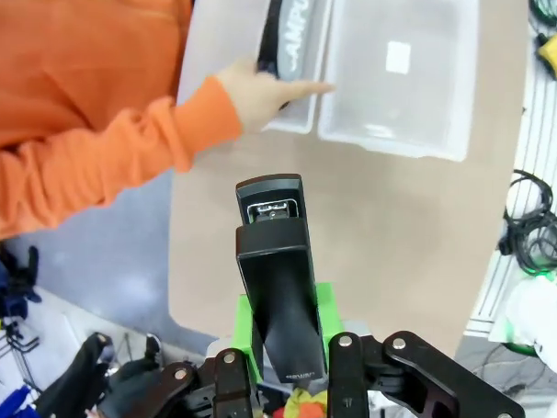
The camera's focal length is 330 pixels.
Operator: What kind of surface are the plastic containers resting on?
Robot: They are resting on a plain tan tabletop.
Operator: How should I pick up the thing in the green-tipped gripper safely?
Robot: Grip it by the sides without squeezing it shut, and keep fingers away from the end where staples come out.
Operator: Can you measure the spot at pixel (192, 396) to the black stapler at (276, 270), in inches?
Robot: Around 2.1 inches
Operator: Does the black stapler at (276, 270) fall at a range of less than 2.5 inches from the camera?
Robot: No
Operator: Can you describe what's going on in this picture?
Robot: A gripper with black arms and bright green fingertips is holding a black stapler over a tan tabletop. Across from it, someone in an orange top is reaching out and pointing toward the clear plastic bins on the table. Cables and other gear are visible around the edges.
